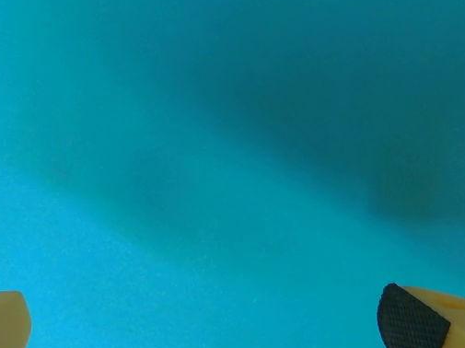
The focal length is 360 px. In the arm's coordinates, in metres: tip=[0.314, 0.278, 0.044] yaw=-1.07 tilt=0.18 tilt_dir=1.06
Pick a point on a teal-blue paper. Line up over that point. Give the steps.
Teal-blue paper: pixel (202, 168)
Spot straight below the gripper: (213, 244)
Error right in the image ≈ -0.003 m
Error up in the image ≈ 0.028 m
Image right, in the arm's axes = (cos(yaw), sin(yaw)) = (cos(-1.07), sin(-1.07)) = (0.480, -0.877)
Image up, in the arm's axes = (-sin(yaw), cos(yaw)) = (0.877, 0.480)
Move = error right × image right + error up × image up = -0.003 × (0.480, -0.877) + 0.028 × (0.877, 0.480) = (0.023, 0.016) m
Goal = tip + move = (0.314, 0.278) + (0.023, 0.016) = (0.337, 0.294) m
Length of the move = √(0.023² + 0.016²) = 0.028 m
Already lined up (within 0.02 m)? 0.028 ≥ 0.02, so no
